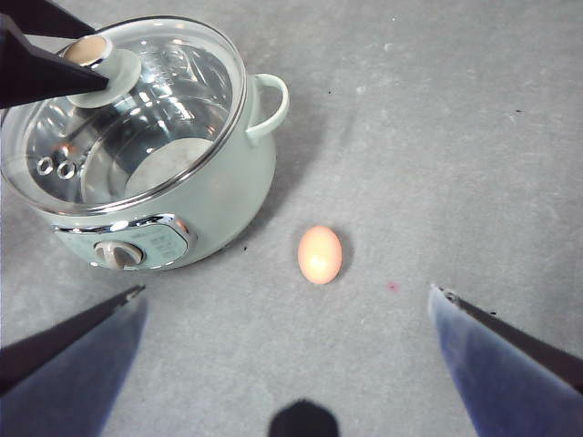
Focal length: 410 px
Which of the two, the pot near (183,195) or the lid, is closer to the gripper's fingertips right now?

The pot

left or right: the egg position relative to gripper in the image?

Right

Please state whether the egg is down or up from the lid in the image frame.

Down

